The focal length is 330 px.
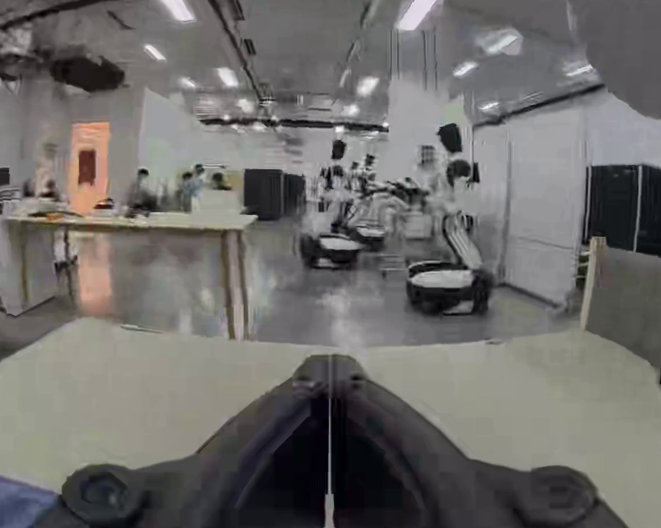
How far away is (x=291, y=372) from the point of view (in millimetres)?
894

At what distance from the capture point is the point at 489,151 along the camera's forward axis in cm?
332.3

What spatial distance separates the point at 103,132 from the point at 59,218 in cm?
557.2

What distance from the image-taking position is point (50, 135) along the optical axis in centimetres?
499.3

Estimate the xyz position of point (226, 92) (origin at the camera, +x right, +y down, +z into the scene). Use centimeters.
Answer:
(-259.7, -418.0, 702.6)

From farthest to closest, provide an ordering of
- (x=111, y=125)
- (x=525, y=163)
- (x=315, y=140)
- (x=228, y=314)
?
(x=315, y=140)
(x=111, y=125)
(x=525, y=163)
(x=228, y=314)

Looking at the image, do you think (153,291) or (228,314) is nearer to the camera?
(228,314)

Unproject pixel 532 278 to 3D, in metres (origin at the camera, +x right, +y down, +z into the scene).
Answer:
(1.941, 0.201, 2.783)

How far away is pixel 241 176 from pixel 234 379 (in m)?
7.328

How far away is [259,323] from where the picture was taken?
2.314m

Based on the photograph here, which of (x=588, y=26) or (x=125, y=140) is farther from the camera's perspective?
(x=125, y=140)

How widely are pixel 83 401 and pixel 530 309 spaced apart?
9.941 feet

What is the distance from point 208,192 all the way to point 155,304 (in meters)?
1.245

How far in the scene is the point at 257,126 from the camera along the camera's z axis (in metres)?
7.520

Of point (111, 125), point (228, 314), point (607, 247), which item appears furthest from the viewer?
point (111, 125)

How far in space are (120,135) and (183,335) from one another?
6595 mm

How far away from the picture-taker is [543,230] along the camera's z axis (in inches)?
102.47

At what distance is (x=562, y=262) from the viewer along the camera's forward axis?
239.9cm

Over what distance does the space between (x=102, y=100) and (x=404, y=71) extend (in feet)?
21.058

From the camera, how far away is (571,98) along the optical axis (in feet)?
19.383

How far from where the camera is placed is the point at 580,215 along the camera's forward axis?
2.156 m

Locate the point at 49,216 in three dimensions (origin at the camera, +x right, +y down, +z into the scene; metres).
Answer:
(-1.829, -0.230, 1.595)

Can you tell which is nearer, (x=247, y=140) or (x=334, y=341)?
(x=334, y=341)
